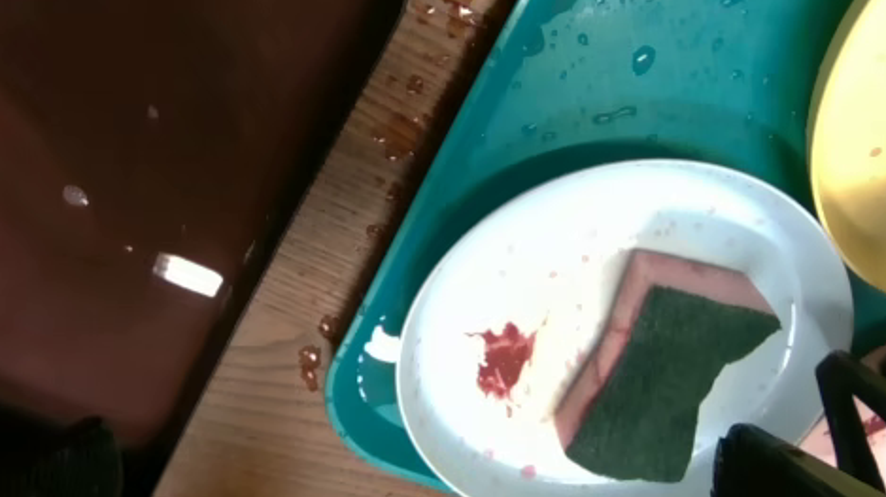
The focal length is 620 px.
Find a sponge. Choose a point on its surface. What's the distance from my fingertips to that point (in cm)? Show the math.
Where the fingertips would meet: at (411, 451), depth ≈ 9.5 cm
Sponge: at (694, 318), depth ≈ 23.1 cm
Forward = object depth − fingertip depth = 23.1 − 9.5 = 13.6 cm
Right of the fingertips ≈ 10.6 cm
Down from the fingertips ≈ -0.2 cm
Total distance = √(forward² + right² + down²) = √(13.6² + 10.6² + (-0.2)²) = 17.2 cm
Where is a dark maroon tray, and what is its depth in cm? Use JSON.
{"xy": [95, 51], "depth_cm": 21.6}
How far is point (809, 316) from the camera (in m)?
0.258
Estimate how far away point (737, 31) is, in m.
0.217
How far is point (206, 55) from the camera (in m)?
0.218
